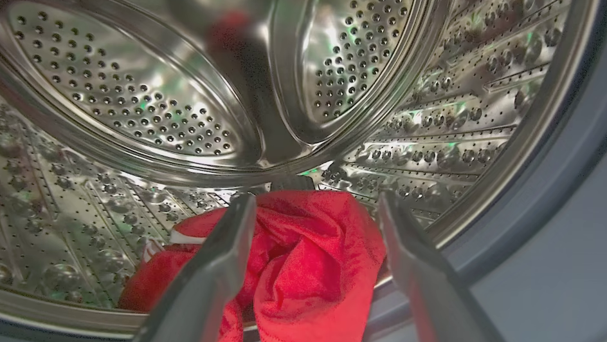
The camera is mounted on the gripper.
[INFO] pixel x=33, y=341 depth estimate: 16.0 centimetres.
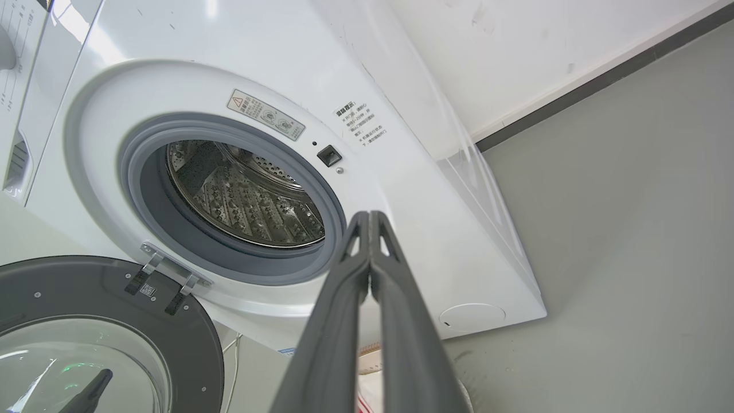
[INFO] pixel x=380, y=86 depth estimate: 26.6 centimetres.
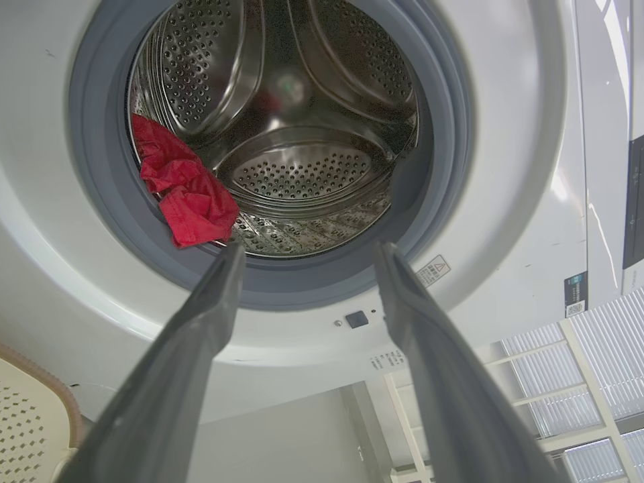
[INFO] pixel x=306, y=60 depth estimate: 57.8 centimetres.
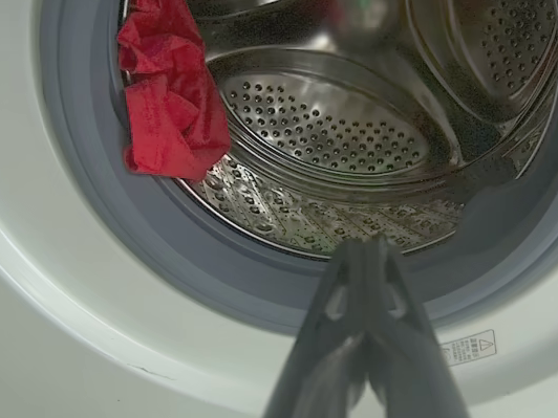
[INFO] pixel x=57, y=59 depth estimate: 32.5 centimetres.
